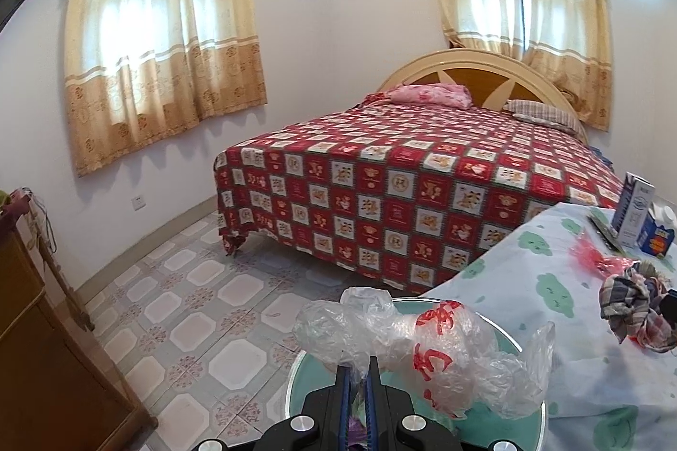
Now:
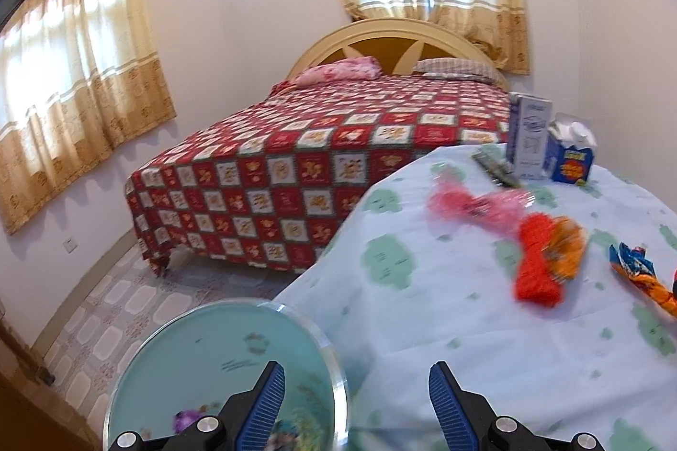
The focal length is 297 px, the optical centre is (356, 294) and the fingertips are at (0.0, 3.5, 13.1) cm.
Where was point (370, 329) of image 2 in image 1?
[556, 342]
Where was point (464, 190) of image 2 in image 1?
[596, 249]
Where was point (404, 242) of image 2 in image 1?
[562, 282]
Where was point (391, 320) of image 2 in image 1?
[568, 338]
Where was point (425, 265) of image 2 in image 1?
[579, 303]
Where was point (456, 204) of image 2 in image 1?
[592, 260]
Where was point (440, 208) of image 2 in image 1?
[580, 259]
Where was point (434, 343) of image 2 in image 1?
[595, 358]
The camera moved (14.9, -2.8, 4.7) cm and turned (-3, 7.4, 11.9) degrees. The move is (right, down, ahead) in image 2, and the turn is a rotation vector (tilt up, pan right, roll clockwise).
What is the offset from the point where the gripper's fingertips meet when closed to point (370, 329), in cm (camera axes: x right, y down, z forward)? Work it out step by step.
In image 1: (556, 342)
Lens distortion: too large to triangulate
Depth: about 20.8 cm
Right of the camera = (x - centre x) * depth / focal length = (370 - 356) * 20.8 / 297 = 1.0 cm
Down from the camera = (y - centre y) * depth / focal length = (329 - 294) * 20.8 / 297 = 2.5 cm
Offset = (right, down, depth) - fingertips = (1.0, 2.5, 20.8) - (0.0, 3.5, 13.1) = (1.0, -1.0, 7.7) cm
Would closing now pinch that exact spot? no
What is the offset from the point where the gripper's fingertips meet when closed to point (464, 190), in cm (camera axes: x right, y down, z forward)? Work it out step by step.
In image 1: (596, 249)
Lens distortion: too large to triangulate
Depth: about 28.7 cm
Right of the camera: about 11.5 cm
Down from the camera: about -11.0 cm
Offset = (right, down, depth) - fingertips = (11.5, -11.0, 28.7) - (0.0, 3.5, 13.1) = (11.5, -14.5, 15.6) cm
Would closing now pinch that exact spot? no
